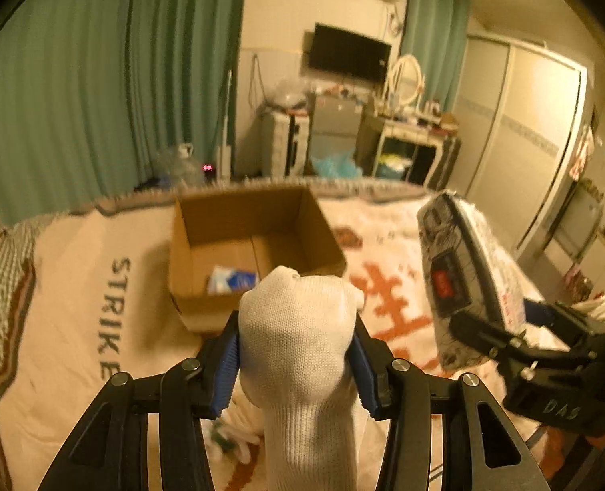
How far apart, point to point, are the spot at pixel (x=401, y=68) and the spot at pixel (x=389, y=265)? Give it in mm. ~2236 mm.
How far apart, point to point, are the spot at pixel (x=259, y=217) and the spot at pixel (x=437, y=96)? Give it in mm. ~2651 mm.
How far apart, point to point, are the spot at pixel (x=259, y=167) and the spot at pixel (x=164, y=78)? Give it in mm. ~1200 mm.
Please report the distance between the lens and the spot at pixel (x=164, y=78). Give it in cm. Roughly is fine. ~141 cm.
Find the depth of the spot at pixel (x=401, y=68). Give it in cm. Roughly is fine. ~172 cm.
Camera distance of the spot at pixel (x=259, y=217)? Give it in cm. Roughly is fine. ~43 cm.
